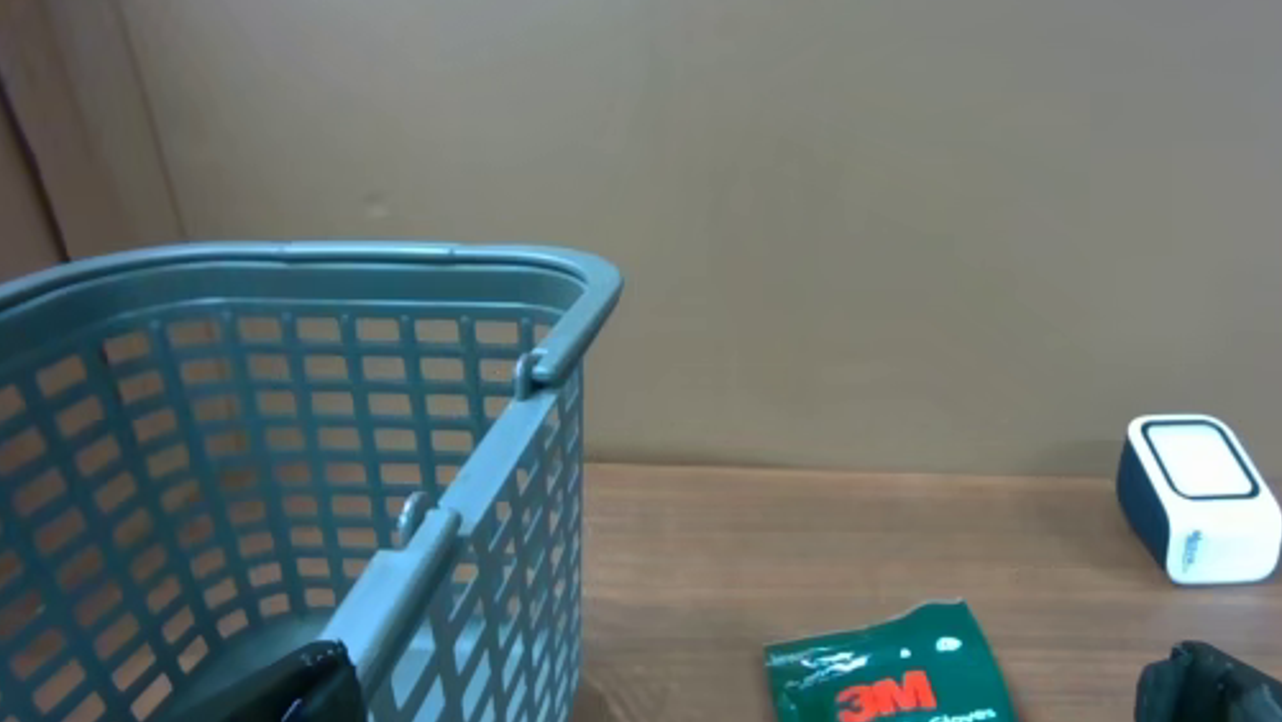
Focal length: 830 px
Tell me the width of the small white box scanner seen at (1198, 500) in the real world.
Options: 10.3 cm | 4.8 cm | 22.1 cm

10.3 cm

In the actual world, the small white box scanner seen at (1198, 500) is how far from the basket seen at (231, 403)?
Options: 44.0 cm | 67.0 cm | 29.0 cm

67.0 cm

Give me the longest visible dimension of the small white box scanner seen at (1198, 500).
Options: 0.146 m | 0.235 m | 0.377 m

0.146 m

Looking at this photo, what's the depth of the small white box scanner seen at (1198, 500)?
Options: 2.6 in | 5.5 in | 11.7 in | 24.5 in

24.5 in

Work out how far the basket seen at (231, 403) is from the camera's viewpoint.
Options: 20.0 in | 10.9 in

20.0 in

